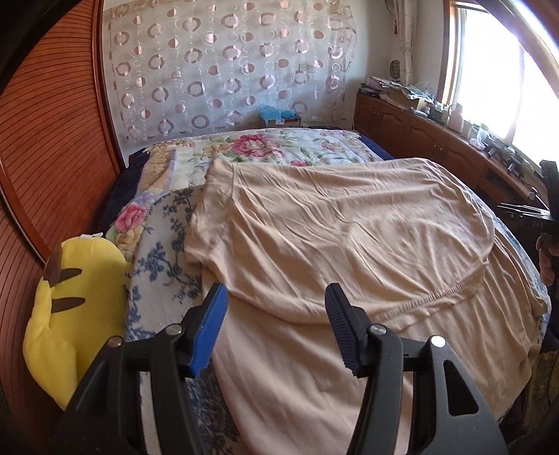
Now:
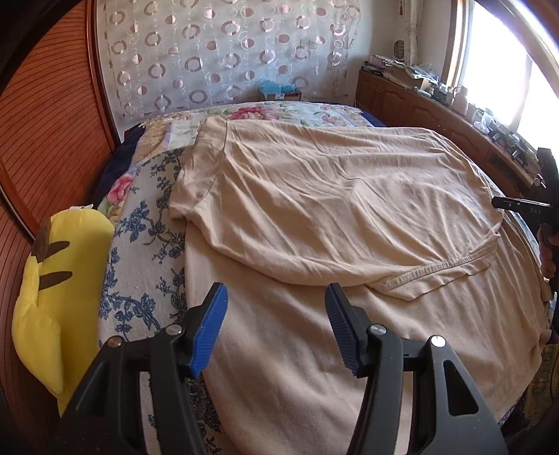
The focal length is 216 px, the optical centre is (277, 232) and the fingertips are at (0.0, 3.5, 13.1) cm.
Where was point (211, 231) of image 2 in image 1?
[225, 276]
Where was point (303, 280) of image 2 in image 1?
[305, 320]
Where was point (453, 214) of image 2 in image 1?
[442, 247]
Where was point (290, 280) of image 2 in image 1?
[294, 320]
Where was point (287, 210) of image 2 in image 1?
[291, 258]
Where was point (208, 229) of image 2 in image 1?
[222, 274]
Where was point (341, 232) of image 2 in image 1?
[337, 275]
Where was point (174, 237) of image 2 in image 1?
[191, 279]
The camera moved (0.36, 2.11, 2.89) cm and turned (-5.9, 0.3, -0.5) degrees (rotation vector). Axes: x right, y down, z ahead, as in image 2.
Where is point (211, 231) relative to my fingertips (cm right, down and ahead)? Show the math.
Match in image 1: (225, 276)
Lens distortion: too large to triangulate
Estimated depth ≈ 16.5 cm
Right of the camera ≈ -5.2 cm
Down from the camera ≈ -0.1 cm
Offset = (right, down, depth) - fingertips = (-5.2, -0.1, 16.5) - (0.0, 3.5, 13.1) = (-5.2, -3.6, 3.4) cm
Between the fingers? no
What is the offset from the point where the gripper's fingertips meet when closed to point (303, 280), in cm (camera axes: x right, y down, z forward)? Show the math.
Match in image 1: (305, 320)
Lens distortion: too large to triangulate
Estimated depth ≈ 14.0 cm
Right of the camera = (x - centre x) * depth / focal length = (303 - 277) * 14.0 / 216 = 1.7 cm
Down from the camera = (y - centre y) * depth / focal length = (280 - 232) * 14.0 / 216 = 3.1 cm
Offset = (right, down, depth) - fingertips = (1.7, 3.1, 14.0) - (0.0, 3.5, 13.1) = (1.7, -0.4, 0.9) cm
Between the fingers? maybe
